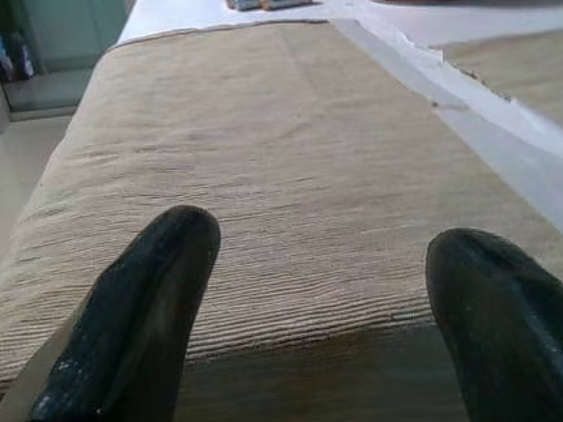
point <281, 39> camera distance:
36.6 cm.
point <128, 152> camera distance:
23.2 cm.
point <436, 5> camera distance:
42.4 cm.
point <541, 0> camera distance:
41.1 cm.
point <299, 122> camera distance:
25.0 cm.
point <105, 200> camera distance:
19.9 cm.
